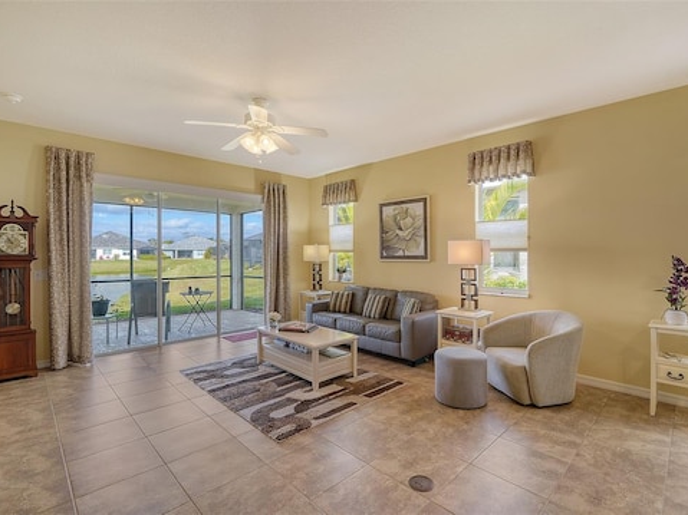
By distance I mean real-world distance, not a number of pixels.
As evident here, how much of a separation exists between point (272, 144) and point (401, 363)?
2.99m

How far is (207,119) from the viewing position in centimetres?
412

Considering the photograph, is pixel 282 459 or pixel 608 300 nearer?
pixel 282 459

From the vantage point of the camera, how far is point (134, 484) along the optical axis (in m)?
2.25

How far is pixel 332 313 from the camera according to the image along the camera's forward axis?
18.4 ft

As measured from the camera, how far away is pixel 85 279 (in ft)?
15.4

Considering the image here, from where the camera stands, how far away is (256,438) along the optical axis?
2723mm

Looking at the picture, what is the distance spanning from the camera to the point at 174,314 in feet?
18.8

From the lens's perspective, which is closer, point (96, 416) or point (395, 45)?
point (395, 45)

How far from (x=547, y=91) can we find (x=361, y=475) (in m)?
3.57

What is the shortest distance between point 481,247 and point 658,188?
167 centimetres

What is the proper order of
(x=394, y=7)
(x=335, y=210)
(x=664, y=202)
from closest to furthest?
(x=394, y=7) → (x=664, y=202) → (x=335, y=210)

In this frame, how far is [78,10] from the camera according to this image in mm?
2329

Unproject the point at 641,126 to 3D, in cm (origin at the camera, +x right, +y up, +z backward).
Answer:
(286, 125, -324)

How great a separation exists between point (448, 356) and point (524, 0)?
2726mm

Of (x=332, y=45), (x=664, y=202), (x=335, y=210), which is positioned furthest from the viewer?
(x=335, y=210)

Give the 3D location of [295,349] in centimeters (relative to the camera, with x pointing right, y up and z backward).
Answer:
(-56, -108, -423)

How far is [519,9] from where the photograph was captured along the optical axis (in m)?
2.16

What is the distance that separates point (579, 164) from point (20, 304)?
636 cm

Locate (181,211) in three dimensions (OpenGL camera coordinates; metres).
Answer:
(-2.53, 0.73, -5.76)

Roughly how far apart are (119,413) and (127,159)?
3.47 metres

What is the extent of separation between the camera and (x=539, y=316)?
361 cm

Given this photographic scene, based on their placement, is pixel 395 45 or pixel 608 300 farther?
pixel 608 300
